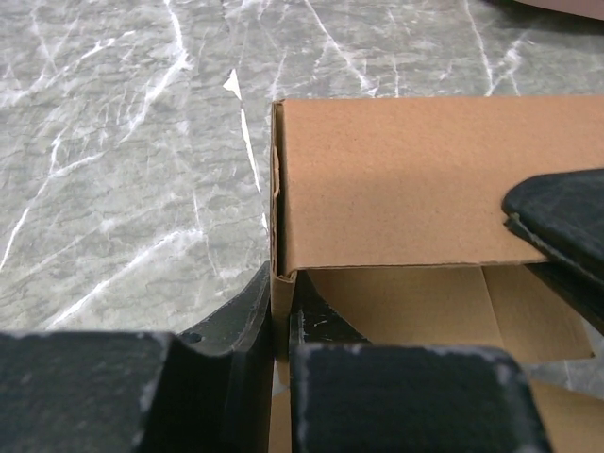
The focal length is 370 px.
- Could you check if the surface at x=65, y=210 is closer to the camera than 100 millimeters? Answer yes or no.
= no
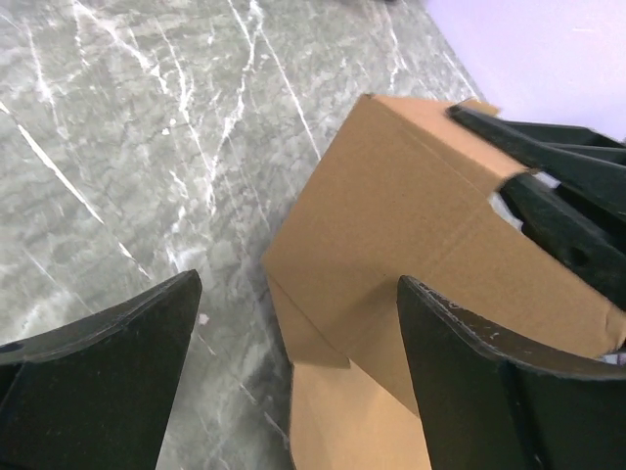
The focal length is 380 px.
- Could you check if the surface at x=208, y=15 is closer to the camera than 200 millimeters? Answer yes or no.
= no
